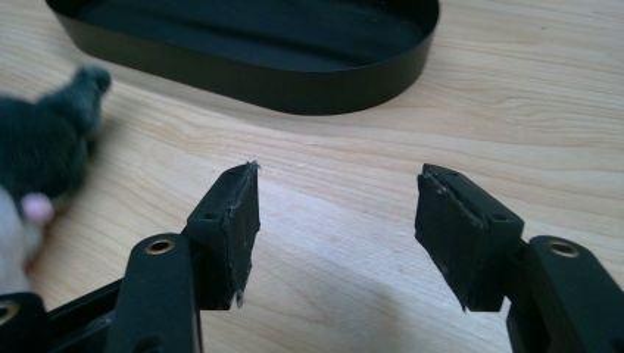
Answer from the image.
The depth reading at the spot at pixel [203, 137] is one hundred seventy-eight millimetres.
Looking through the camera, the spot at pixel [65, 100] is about one hundred fifty-five millimetres away.
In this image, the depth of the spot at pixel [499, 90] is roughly one hundred ninety-four millimetres.
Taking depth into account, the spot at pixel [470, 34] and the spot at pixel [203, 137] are two hundred three millimetres apart.
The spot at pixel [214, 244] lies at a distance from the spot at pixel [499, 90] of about one hundred ninety-seven millimetres.
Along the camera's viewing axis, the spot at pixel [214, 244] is seventy millimetres out.
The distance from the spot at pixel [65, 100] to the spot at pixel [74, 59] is one hundred five millimetres.
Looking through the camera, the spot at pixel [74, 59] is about two hundred thirty-two millimetres away.
